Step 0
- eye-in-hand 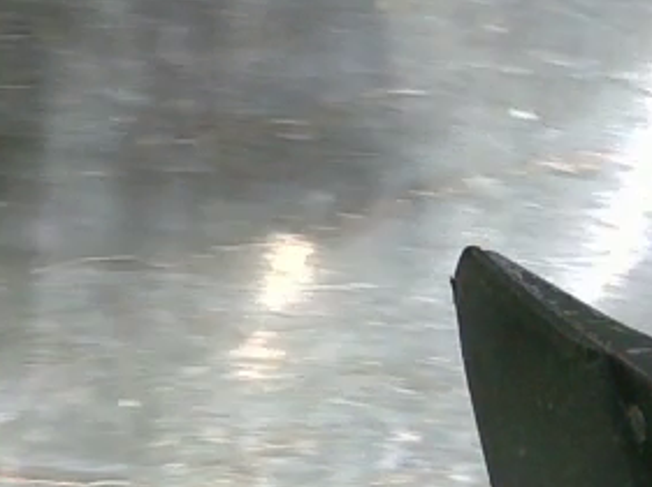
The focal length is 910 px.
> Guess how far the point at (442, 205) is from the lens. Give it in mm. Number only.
172
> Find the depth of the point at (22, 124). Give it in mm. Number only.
149
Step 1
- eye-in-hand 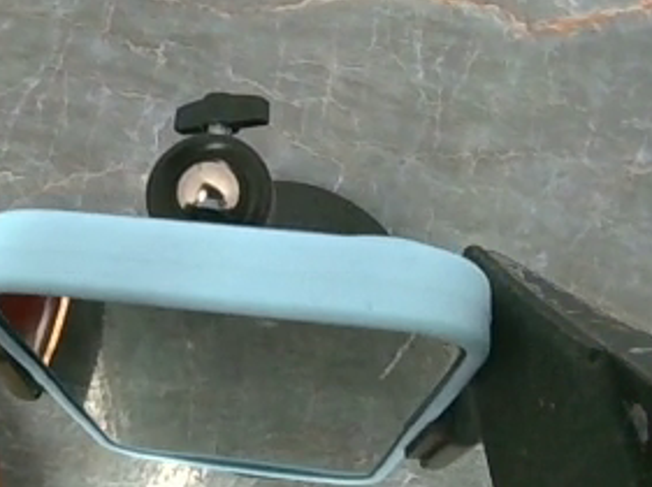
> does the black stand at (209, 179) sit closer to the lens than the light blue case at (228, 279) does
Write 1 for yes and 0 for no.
0
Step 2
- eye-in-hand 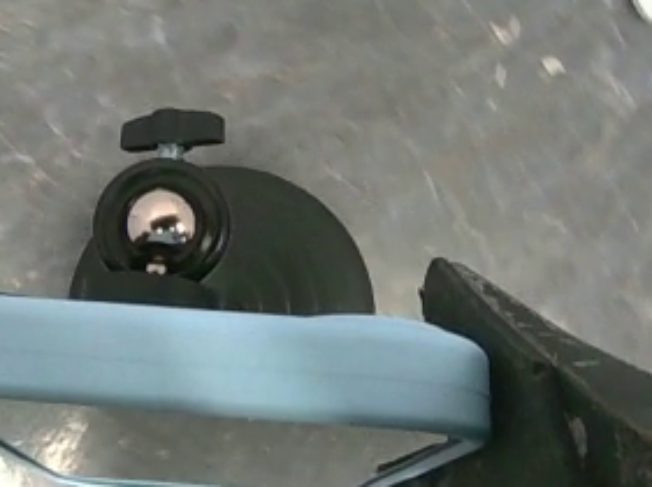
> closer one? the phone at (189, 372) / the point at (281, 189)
phone at (189, 372)
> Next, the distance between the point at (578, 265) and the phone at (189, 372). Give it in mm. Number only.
309
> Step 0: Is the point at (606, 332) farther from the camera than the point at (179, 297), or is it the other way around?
point at (179, 297)
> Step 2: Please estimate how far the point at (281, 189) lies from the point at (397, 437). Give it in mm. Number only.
243
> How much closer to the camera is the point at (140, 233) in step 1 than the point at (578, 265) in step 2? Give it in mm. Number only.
268
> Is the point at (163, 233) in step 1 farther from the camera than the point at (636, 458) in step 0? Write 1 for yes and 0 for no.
1
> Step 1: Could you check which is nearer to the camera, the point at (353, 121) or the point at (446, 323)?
point at (446, 323)
